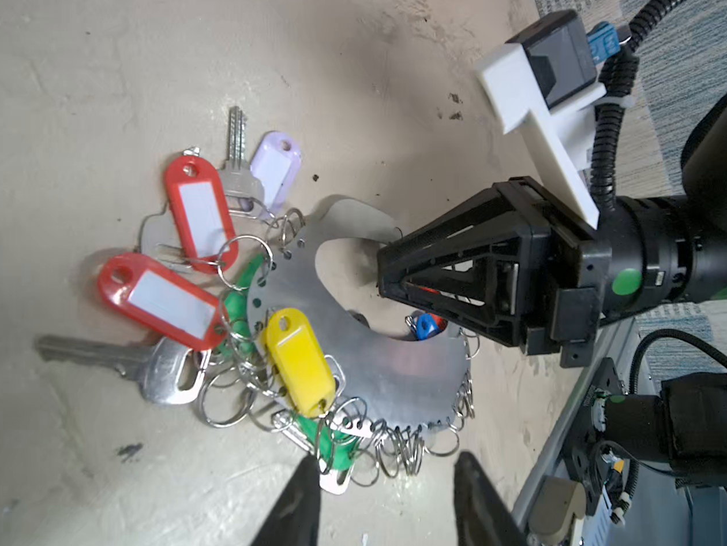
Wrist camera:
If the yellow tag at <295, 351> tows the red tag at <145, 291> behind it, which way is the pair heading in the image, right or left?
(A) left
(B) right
B
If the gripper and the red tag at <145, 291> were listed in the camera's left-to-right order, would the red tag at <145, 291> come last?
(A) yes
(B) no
B
